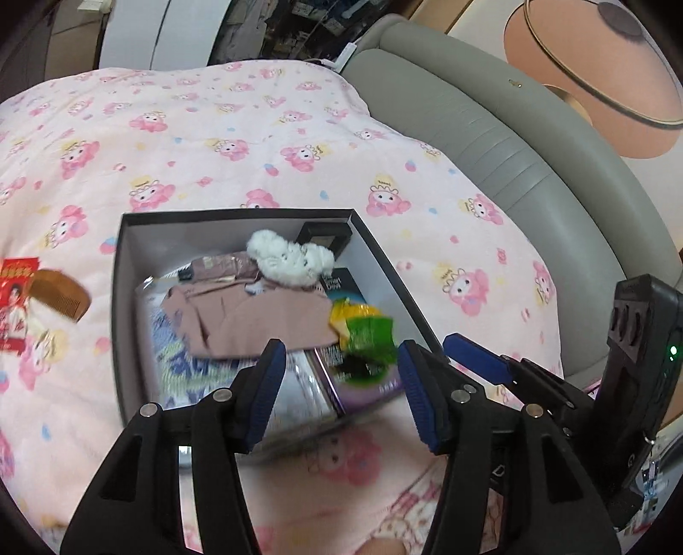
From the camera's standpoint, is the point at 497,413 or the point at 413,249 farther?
the point at 413,249

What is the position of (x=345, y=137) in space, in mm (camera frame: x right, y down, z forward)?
(12, -308, 515)

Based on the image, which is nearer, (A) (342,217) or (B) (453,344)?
(B) (453,344)

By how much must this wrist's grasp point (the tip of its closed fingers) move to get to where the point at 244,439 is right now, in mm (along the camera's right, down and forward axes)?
(-28, 13, -68)

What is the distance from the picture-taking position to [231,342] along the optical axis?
0.745ft

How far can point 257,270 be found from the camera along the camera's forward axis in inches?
11.52

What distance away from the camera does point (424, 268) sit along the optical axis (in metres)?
0.401

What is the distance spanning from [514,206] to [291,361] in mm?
632

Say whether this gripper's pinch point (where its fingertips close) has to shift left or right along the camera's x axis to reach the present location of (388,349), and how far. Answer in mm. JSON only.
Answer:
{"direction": "right", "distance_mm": 45}

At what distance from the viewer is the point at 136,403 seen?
0.481 ft

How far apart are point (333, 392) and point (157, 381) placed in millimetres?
176

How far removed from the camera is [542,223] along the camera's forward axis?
1.644 ft

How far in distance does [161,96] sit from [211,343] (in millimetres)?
690

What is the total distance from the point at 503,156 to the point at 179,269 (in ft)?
2.519

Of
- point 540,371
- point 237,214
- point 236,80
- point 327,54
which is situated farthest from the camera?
point 327,54

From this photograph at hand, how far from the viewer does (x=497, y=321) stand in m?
0.342

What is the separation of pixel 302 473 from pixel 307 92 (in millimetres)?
934

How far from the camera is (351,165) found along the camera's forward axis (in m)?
0.475

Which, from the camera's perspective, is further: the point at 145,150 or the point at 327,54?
the point at 327,54

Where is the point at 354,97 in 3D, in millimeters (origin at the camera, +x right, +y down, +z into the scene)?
(53, -679, 817)

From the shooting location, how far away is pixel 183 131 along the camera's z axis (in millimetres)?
409

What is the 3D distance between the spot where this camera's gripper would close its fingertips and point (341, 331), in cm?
13.6

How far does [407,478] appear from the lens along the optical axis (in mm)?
204

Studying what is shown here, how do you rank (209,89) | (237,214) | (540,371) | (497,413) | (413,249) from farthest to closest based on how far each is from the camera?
(209,89), (413,249), (237,214), (540,371), (497,413)

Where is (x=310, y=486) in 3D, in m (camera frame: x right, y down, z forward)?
(-0.026, 0.185, 0.177)

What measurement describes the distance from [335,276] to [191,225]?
0.646ft

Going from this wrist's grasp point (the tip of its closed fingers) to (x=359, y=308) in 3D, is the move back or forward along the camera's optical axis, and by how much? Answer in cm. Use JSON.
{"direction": "forward", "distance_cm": 14.3}
